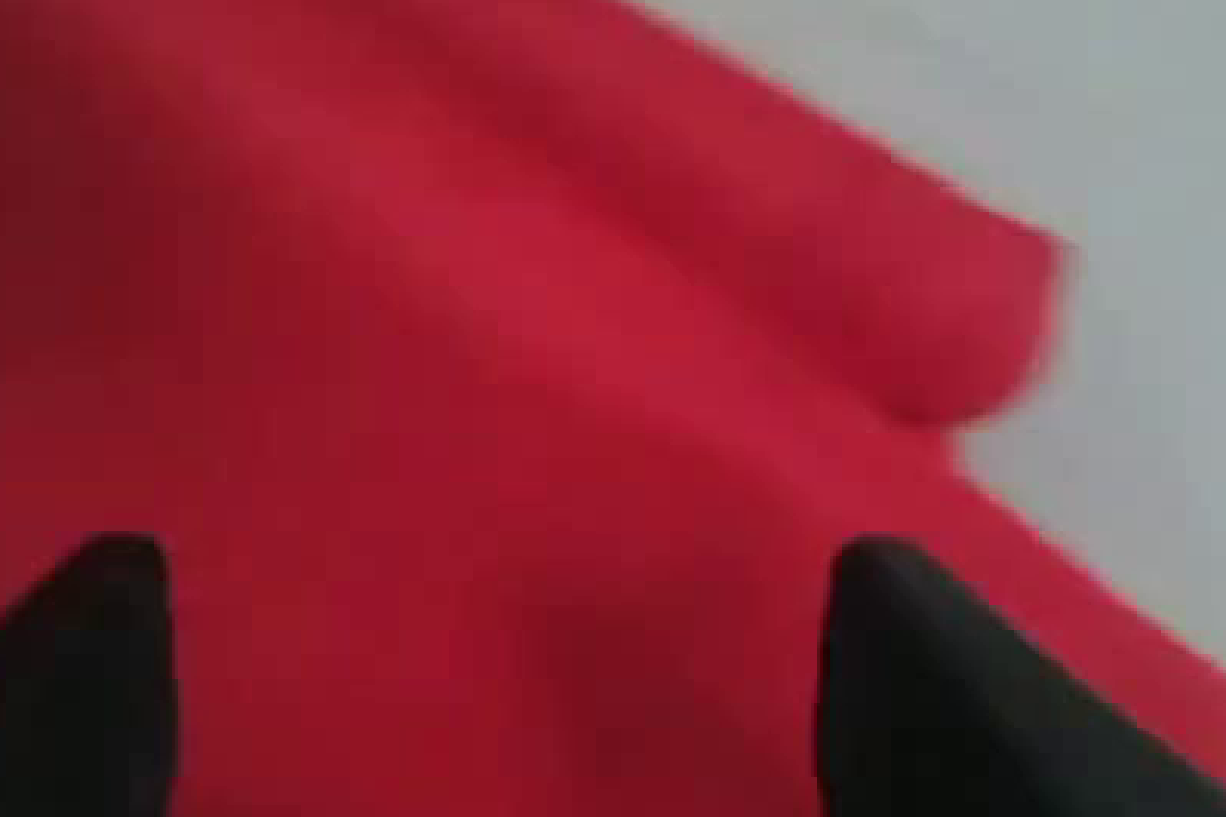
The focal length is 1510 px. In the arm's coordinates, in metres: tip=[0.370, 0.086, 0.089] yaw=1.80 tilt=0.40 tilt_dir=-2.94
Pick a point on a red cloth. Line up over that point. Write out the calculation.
Red cloth: pixel (38, 155)
Going straight down, the gripper lands at: (480, 493)
Error right in the picture ≈ -0.065 m
Error up in the picture ≈ 0.048 m
Picture right, in the arm's axes = (cos(yaw), sin(yaw)) = (cos(1.80), sin(1.80)) = (-0.227, 0.974)
Picture up, in the arm's axes = (-sin(yaw), cos(yaw)) = (-0.974, -0.227)
Move = error right · picture right + error up · picture up = -0.065 · (-0.227, 0.974) + 0.048 · (-0.974, -0.227) = (-0.032, -0.074) m
New position = tip + move = (0.370, 0.086) + (-0.032, -0.074) = (0.338, 0.012) m
Length of the move = √((-0.032)² + (-0.074)²) = 0.081 m
Lined up before the move (within 0.02 m)? 0.081 ≥ 0.02, so no
